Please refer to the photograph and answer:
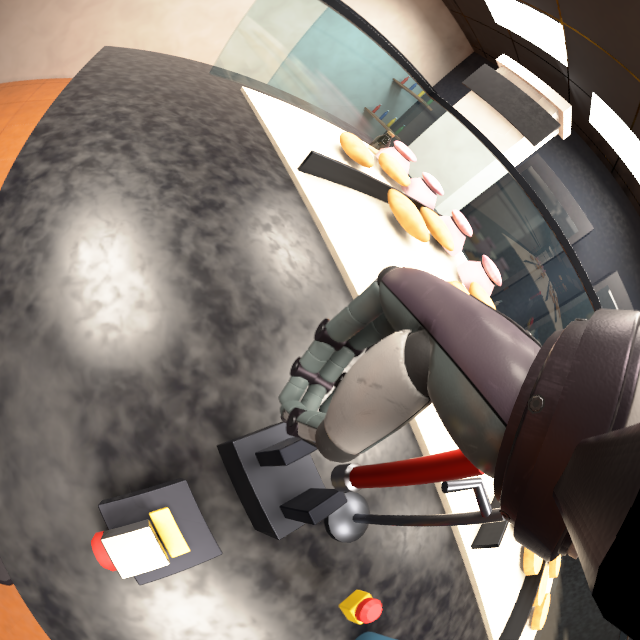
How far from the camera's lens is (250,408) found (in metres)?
0.372

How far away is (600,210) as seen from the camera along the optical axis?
2201 mm

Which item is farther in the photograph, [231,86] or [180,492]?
[231,86]

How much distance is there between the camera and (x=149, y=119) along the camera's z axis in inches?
19.97

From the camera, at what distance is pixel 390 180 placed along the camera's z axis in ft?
4.601

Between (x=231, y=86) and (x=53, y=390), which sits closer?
(x=53, y=390)

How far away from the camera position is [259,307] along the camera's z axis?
0.467m

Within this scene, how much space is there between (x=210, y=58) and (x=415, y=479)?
431.3 centimetres

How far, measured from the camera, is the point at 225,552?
243 mm

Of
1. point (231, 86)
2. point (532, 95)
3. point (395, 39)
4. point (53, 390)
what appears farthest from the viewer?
point (395, 39)

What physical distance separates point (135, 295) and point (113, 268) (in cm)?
6.1

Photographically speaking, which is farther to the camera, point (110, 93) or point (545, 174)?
point (545, 174)

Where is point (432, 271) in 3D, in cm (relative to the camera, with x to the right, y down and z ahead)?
(46.0, -19.8, 104.3)

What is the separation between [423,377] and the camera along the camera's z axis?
0.255ft

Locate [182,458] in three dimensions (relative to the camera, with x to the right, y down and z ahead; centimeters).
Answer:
(-17.1, 17.2, 28.0)

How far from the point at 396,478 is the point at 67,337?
398mm

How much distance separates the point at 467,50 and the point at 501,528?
647.2 cm

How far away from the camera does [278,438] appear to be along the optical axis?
0.993 ft

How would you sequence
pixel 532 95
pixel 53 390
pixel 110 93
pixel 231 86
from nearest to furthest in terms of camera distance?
pixel 53 390 < pixel 110 93 < pixel 231 86 < pixel 532 95

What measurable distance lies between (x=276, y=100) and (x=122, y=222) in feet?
3.924

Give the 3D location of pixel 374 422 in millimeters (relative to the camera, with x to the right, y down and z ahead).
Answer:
(19, 35, 87)

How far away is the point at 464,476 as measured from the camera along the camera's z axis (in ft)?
0.419

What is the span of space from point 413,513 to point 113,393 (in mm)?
573
